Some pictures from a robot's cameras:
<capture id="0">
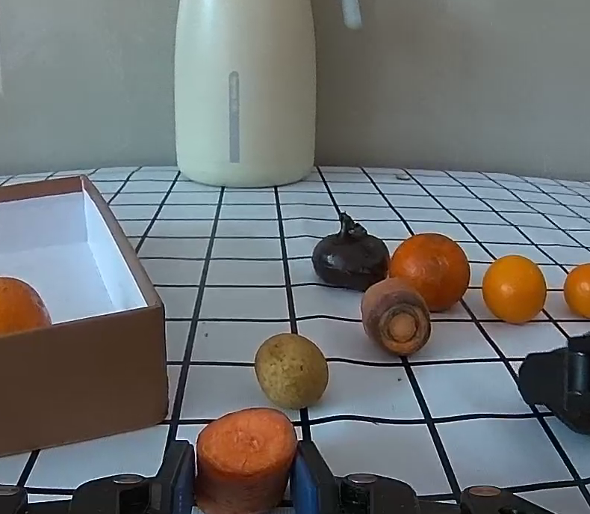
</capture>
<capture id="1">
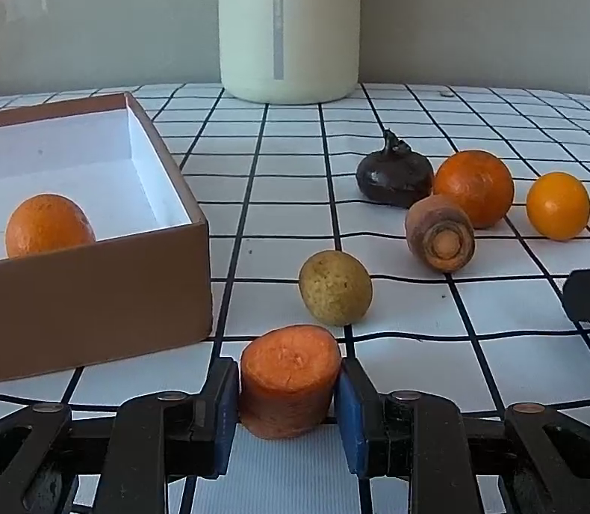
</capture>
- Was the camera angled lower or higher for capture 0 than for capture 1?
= higher
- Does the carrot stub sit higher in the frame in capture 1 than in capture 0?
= yes
